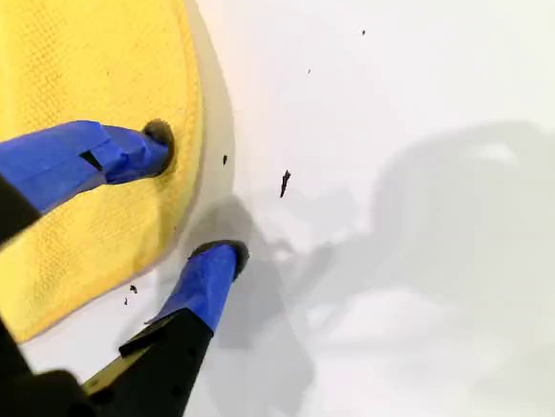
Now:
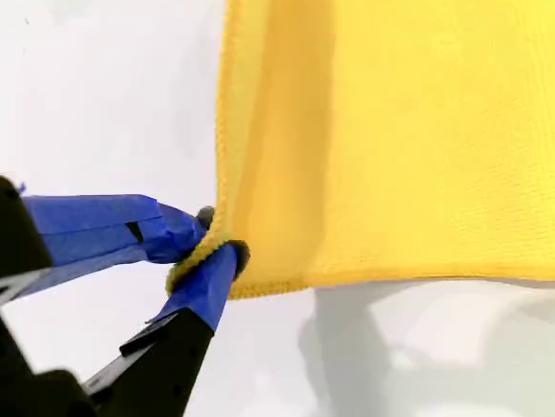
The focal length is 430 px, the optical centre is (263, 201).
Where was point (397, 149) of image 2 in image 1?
out of view
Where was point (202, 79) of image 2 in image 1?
out of view
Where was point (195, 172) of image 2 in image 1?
out of view
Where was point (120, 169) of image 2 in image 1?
out of view
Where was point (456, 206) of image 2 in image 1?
out of view
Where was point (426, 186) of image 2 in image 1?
out of view
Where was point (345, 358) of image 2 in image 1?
out of view
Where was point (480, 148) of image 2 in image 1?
out of view
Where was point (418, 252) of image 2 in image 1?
out of view
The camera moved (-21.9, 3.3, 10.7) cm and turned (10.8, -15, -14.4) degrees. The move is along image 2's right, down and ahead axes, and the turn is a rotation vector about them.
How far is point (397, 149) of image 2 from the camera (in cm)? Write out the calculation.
In image 1: out of view, so can't triangulate
Depth by eye ≈ 19.0 cm
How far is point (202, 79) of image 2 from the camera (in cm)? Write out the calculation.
In image 1: out of view, so can't triangulate
Depth by eye ≈ 28.9 cm
